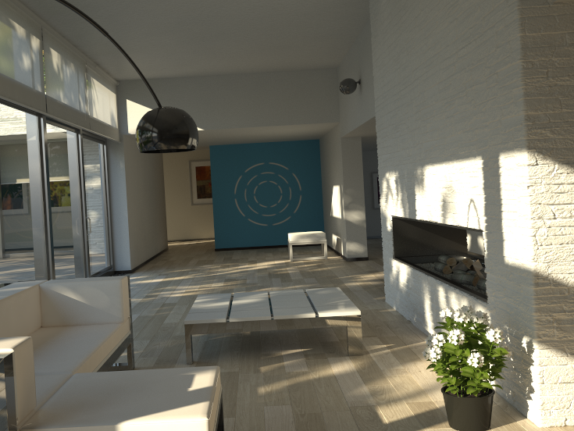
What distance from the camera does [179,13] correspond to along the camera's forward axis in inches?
277

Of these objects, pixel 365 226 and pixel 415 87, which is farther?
pixel 365 226

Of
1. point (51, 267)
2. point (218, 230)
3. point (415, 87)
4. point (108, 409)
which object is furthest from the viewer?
point (218, 230)

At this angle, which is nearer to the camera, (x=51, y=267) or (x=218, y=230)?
(x=51, y=267)

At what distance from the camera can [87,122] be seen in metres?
8.64

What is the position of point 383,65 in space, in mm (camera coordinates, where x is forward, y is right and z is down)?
(6397, 885, -1373)

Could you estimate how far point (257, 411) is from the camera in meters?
3.70

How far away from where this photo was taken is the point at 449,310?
339 cm

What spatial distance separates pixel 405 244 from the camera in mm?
6505

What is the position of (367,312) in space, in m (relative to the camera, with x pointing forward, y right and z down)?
(6.46, 0.74, 0.89)

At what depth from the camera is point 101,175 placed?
10478mm

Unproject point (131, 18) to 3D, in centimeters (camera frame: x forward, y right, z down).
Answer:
(709, -162, -205)

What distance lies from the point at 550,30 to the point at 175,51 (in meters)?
6.37

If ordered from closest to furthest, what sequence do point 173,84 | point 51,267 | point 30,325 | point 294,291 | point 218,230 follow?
point 30,325 → point 294,291 → point 51,267 → point 173,84 → point 218,230

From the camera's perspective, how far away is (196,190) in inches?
713

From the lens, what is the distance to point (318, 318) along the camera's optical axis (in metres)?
4.81

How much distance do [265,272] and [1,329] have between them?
6564 millimetres

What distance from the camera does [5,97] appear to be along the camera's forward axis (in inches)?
225

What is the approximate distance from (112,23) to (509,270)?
208 inches

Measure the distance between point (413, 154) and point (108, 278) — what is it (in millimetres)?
2523

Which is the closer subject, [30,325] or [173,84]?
[30,325]

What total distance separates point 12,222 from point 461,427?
4292 mm

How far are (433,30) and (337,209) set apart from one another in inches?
289
